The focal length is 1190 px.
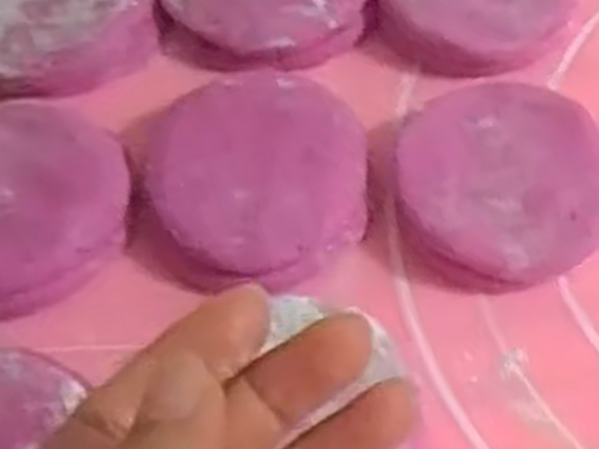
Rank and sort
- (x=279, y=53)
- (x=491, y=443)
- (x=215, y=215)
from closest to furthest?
(x=491, y=443)
(x=215, y=215)
(x=279, y=53)

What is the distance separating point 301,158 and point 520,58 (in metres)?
0.09

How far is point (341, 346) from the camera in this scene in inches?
9.63

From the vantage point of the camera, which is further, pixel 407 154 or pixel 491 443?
pixel 407 154

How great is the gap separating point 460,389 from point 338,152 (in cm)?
8.7

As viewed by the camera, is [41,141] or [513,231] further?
[41,141]

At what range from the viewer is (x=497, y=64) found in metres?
0.41

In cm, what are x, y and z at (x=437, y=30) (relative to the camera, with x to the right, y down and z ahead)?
(4.8, -6.9, 41.8)

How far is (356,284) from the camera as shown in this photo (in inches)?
14.77

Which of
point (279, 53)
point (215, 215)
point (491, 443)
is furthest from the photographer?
point (279, 53)

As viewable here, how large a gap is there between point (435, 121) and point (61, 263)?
0.418ft

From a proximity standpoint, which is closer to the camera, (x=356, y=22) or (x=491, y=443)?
(x=491, y=443)

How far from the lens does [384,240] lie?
1.274 ft

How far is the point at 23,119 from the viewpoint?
1.332ft

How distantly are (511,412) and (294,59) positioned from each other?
0.493 ft

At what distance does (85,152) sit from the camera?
0.40 m

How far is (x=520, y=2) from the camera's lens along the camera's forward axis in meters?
0.42

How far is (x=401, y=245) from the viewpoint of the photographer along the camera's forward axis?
38.6 centimetres

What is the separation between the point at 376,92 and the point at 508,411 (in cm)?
13.5

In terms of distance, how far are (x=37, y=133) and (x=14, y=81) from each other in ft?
0.12

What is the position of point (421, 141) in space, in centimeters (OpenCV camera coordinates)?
(4.0, -2.7, 38.9)

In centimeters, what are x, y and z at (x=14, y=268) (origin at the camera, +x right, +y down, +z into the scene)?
(-8.6, 1.3, 37.8)

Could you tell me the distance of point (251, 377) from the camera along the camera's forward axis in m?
0.25
